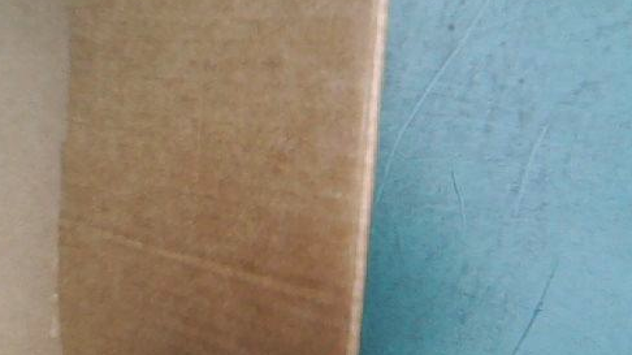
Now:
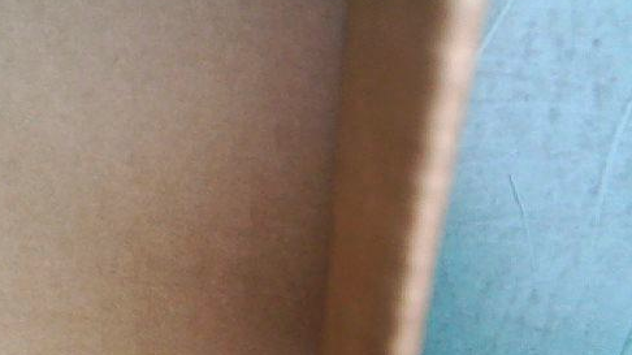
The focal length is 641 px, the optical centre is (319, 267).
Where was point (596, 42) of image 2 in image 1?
[521, 80]
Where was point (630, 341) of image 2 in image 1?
[537, 311]
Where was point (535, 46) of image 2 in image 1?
[476, 78]
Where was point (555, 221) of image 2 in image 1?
[485, 211]
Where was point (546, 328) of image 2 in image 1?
[474, 294]
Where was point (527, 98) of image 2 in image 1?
[469, 115]
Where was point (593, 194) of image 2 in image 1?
[514, 192]
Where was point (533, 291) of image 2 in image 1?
[465, 264]
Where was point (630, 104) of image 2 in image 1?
[544, 127]
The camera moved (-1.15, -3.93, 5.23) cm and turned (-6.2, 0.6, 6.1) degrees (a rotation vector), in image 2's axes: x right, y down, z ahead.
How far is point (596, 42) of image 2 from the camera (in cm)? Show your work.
In image 1: (521, 80)
Lens distortion: small
Corrected for the turn = (521, 80) rotated by (6.2, -0.6, -6.1) degrees = (496, -18)
Parallax in x = 496 - 596 = -100 px
Pixels from centre = 496 - 319 = 177 px
Depth = (focal length · move right - pixels from centre · move ahead) / parallax = (641 · (-1.15) - 177 · 5.23) / (-100) = (-737.15 - 925.71) / (-100) = -1662.86 / (-100) = 16.6 cm
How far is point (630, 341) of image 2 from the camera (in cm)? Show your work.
In image 1: (537, 311)
Lens distortion: small
Corrected for the turn = (537, 311) rotated by (6.2, -0.6, -6.1) degrees = (529, 219)
Parallax in y = 219 - 341 = -122 px
Pixels from centre = 219 - 267 = -48 px
Depth = (focal length · move down - pixels from centre · move ahead) / parallax = (641 · (-3.93) - (-48) · 5.23) / (-122) = (-2519.13 - (-251.04)) / (-122) = -2268.09 / (-122) = 18.6 cm
